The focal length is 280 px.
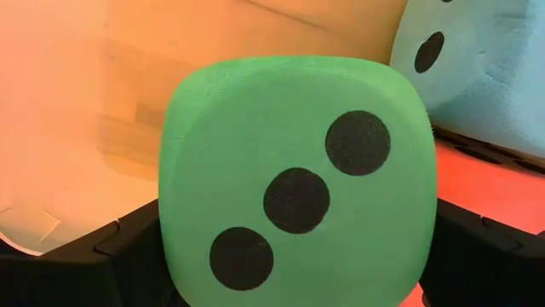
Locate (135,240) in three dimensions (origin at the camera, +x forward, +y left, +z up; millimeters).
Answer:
(66, 33, -21)

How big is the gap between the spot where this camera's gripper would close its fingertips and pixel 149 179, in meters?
0.118

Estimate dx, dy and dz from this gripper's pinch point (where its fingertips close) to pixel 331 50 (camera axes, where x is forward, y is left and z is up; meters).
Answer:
(0.045, -0.023, 0.074)

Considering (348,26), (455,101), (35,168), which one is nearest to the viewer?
(455,101)

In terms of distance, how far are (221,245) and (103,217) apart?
0.534 ft

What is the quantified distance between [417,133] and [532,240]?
34 millimetres

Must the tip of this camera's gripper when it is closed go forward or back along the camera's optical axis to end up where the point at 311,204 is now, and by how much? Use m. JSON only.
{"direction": "back", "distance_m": 0.037}

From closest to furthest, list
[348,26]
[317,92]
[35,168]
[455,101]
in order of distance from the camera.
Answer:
[317,92] < [455,101] < [348,26] < [35,168]

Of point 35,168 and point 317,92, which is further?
point 35,168

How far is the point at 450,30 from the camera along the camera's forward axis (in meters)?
0.103

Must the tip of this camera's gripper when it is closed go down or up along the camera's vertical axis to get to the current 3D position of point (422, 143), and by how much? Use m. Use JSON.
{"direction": "up", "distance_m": 0.021}

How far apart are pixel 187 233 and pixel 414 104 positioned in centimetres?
6.7

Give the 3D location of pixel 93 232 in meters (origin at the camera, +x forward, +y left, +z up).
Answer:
(0.068, 0.044, -0.020)

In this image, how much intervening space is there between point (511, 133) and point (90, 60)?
0.649ft

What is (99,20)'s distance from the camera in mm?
149

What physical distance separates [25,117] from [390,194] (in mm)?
207

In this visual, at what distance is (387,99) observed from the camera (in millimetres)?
68

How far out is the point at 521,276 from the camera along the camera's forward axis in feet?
0.182

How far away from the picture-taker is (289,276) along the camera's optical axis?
0.074m

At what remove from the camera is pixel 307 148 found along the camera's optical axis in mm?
70

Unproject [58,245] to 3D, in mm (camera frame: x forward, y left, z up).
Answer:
(203, 157, -69)

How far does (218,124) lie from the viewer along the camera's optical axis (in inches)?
2.66

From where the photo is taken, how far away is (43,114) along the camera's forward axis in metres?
0.168

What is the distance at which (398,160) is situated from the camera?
0.070m

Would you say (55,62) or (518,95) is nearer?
(518,95)

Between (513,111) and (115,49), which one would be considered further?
(115,49)

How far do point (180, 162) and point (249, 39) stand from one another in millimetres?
107
